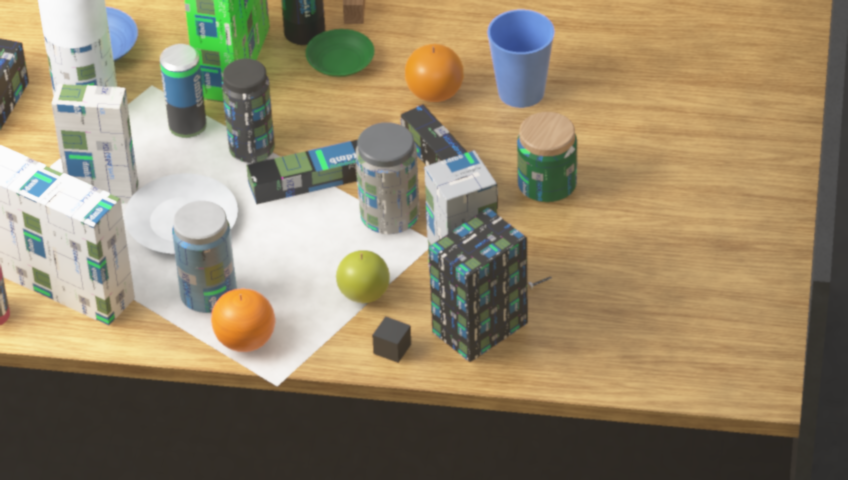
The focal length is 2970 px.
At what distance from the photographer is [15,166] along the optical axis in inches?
149.29

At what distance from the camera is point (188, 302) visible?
12.617 feet

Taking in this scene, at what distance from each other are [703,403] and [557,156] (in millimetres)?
410

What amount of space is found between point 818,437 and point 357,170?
47.40 inches

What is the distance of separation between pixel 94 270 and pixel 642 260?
71.6 cm

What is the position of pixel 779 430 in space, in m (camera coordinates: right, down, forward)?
(0.444, 0.238, 3.710)

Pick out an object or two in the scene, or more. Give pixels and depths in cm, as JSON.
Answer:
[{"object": "plate", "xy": [165, 202], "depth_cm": 399.5}, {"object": "bowl", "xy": [340, 52], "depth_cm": 419.7}]

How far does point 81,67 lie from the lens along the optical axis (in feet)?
13.184

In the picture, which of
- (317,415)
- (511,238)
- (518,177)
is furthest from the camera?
(317,415)

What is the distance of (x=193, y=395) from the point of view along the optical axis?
191.81 inches

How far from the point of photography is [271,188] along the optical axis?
3978mm

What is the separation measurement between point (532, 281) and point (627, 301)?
0.128 metres

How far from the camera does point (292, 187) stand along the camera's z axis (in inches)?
157.02

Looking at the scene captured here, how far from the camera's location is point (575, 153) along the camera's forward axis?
3.942 metres

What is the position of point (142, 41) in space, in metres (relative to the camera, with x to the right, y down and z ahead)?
(-0.401, -0.283, 4.232)

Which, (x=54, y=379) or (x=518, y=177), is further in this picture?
(x=54, y=379)

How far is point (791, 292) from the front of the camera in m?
3.851

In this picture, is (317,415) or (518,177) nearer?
(518,177)
